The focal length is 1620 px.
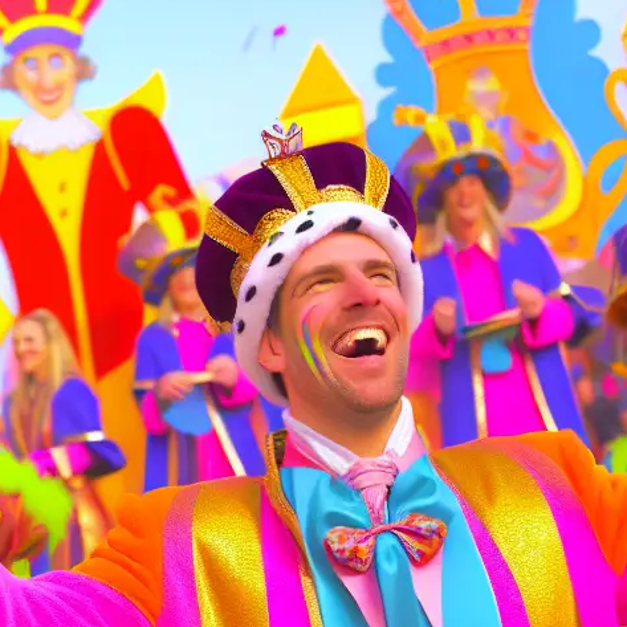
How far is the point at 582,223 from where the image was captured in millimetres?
7188

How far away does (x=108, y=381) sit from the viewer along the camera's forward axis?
6565 millimetres

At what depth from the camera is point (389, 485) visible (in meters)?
2.02

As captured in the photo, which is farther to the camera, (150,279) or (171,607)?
(150,279)

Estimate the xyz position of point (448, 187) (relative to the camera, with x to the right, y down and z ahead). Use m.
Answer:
(0.45, -0.42, 5.49)

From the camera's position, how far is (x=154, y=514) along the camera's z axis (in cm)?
203

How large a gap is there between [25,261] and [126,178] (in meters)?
0.55

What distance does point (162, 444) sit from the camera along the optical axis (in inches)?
225

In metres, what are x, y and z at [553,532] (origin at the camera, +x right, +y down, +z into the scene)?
(0.30, 0.27, 2.01)

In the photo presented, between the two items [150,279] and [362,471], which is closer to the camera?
[362,471]

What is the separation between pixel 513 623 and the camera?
1935 mm

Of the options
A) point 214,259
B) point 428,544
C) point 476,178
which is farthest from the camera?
point 476,178

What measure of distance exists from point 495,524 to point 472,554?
0.20 ft

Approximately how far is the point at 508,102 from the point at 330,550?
5.55 meters

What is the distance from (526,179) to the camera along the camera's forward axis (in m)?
7.28

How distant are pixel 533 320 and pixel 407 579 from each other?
3499 millimetres

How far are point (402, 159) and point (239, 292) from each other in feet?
12.5

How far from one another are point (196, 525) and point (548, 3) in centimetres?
575

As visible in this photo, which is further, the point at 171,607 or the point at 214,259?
the point at 214,259

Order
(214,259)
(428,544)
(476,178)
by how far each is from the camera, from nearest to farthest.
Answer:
(428,544), (214,259), (476,178)

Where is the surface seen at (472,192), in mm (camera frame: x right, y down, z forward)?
(533, -402, 5492)

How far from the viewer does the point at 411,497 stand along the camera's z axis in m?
1.97

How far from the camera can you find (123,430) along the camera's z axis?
21.1 ft
